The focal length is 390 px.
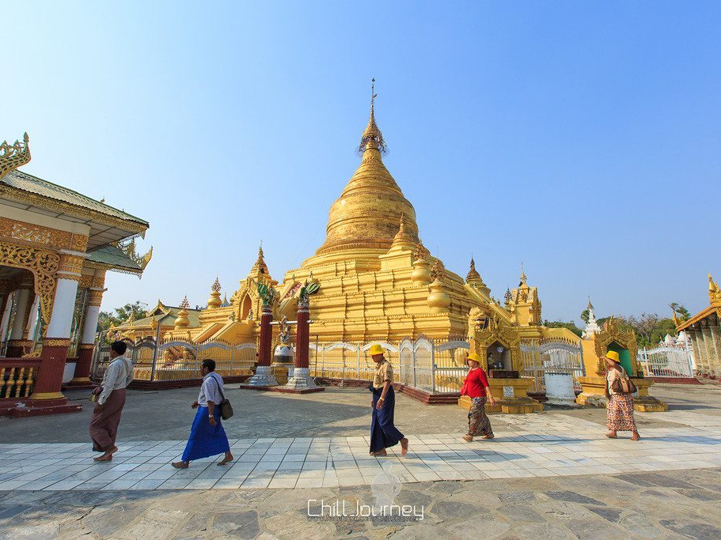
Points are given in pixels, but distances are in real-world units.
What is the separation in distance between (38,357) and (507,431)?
10.4 meters

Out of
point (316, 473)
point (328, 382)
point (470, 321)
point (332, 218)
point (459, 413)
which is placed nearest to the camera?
point (316, 473)

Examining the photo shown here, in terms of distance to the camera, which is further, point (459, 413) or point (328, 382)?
point (328, 382)

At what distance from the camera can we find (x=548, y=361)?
47.4 ft

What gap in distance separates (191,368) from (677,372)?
26009mm

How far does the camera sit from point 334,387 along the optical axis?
606 inches

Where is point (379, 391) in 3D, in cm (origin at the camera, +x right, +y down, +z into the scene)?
(28, 181, 575)

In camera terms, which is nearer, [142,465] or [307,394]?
[142,465]

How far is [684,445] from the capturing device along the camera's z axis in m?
6.15

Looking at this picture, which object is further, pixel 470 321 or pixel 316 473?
pixel 470 321

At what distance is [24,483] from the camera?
4.33 metres

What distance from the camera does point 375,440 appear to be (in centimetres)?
536

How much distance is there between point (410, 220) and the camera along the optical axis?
30.0 meters

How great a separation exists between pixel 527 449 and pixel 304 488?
3.56m

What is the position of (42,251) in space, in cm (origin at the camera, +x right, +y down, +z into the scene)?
(-761, -43, 936)

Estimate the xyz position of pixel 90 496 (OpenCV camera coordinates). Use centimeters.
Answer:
(-273, 230, 396)

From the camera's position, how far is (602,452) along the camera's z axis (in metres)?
5.62

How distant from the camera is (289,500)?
3774mm

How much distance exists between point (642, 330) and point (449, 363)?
209ft

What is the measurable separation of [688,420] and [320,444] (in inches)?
328

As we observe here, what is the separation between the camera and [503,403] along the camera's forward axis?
31.5 feet

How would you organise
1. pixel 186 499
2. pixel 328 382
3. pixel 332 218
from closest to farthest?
pixel 186 499
pixel 328 382
pixel 332 218

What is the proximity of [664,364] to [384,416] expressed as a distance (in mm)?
24515
